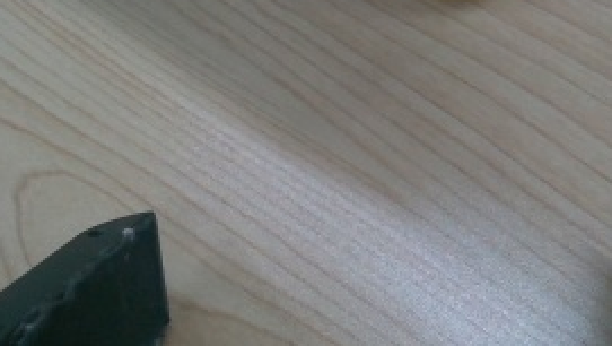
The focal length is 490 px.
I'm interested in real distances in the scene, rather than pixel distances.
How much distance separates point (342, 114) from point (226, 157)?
2.9 cm

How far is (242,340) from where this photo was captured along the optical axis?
0.315 ft

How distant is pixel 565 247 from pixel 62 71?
0.427 ft

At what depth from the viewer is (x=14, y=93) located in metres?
0.134

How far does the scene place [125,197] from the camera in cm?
11.5

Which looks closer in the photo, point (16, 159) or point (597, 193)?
point (597, 193)

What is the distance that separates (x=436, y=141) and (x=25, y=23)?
0.117 m

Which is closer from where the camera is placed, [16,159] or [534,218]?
[534,218]

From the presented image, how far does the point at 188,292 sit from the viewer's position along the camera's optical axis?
10.2 centimetres

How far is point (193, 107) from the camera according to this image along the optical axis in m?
0.126

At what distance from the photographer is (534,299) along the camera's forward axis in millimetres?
93

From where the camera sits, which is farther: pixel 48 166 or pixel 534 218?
pixel 48 166

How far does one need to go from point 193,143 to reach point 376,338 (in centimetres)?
6.2

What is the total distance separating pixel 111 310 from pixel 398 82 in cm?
8.4

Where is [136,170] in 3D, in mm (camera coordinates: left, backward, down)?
(39, -118, 0)

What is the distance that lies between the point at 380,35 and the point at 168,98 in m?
0.057

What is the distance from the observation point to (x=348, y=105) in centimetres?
12.1

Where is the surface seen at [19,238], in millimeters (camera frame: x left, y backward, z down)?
(62, -113, 14)

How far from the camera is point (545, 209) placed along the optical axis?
4.03 inches

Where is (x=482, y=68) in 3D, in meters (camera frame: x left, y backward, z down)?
(-0.045, -0.123, -0.027)

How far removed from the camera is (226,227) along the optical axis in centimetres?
10.9
